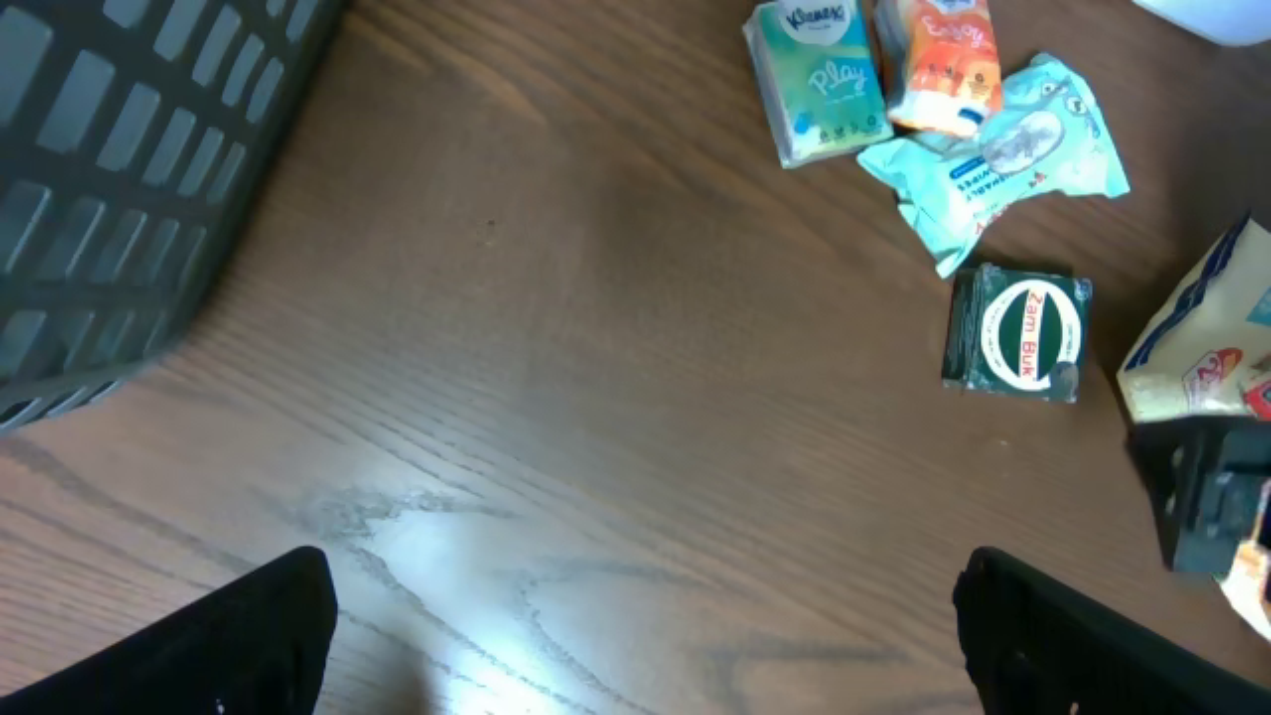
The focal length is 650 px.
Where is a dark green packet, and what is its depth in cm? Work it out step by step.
Location: (1017, 314)
Edge pixels: (950, 323), (1084, 341)
Apparent size = sqrt((1084 - 950)^2 + (341 - 323)^2) = 135 px
Physical size ≈ 6.6 cm
Distance from the camera = focal length * physical size / apparent size = 650 * 6.6 / 135 = 31.8 cm
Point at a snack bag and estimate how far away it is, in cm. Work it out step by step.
Location: (938, 40)
Edge pixels: (888, 69), (999, 69)
Apparent size = 999 - 888 = 111 px
Physical size ≈ 4.8 cm
Distance from the camera = focal length * physical size / apparent size = 650 * 4.8 / 111 = 28.1 cm
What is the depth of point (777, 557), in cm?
33.5
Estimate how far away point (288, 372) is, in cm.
30.3
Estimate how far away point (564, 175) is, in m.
0.315
